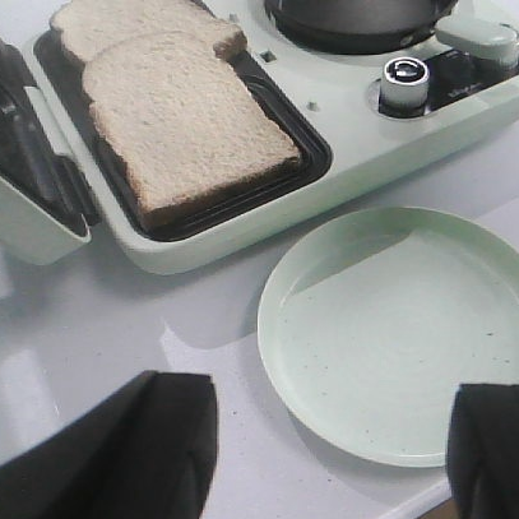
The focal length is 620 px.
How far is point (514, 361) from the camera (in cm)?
38.6
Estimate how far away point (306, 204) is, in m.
0.409
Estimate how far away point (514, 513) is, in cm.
7.9
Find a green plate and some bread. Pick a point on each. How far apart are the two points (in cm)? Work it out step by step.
Green plate: pixel (393, 306), depth ~ 41.0 cm
Bread: pixel (194, 140), depth ~ 39.8 cm
Offset in the image plane ~ 16.6 cm
Depth offset = 41.0 - 39.8 = 1.2 cm
Total distance = sqrt(offset in the image plane**2 + depth offset**2) = sqrt(16.6**2 + 1.2**2) = 16.6 cm
